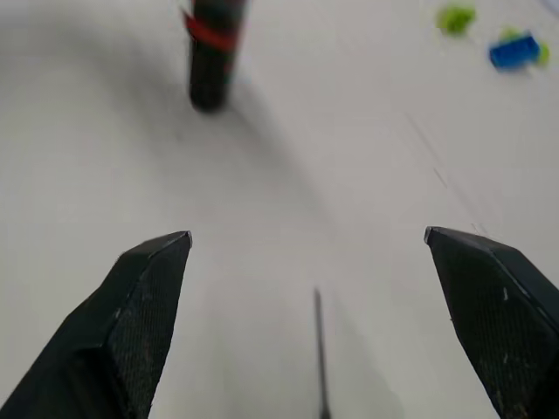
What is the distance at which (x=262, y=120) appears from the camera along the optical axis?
0.288 metres

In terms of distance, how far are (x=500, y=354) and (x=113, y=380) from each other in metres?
0.074

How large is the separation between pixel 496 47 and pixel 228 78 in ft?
1.174

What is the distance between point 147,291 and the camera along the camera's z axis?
0.070 metres

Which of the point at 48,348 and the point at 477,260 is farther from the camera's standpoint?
the point at 477,260

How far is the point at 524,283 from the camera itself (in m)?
0.065

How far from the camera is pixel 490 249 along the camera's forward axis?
7.5cm

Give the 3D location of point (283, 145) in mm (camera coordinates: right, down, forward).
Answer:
(8, -54, 281)

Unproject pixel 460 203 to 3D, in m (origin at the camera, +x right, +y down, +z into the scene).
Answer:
(0.167, -0.006, 0.303)

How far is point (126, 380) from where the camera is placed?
61 mm

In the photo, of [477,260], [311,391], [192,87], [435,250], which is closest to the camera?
[477,260]

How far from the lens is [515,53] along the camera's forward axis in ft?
1.319

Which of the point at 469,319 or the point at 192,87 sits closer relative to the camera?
the point at 469,319

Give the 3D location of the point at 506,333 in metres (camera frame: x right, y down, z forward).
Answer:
(0.046, 0.024, 0.067)

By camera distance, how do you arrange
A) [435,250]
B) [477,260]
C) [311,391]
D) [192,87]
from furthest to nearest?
1. [192,87]
2. [311,391]
3. [435,250]
4. [477,260]

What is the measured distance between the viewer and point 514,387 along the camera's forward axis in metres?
0.065

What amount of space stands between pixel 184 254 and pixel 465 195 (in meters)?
0.294

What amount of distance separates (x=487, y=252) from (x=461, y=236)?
0.016 m

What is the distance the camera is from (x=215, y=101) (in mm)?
270

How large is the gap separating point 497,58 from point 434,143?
182 mm

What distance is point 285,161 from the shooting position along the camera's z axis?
27.4cm

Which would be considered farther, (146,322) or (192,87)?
(192,87)
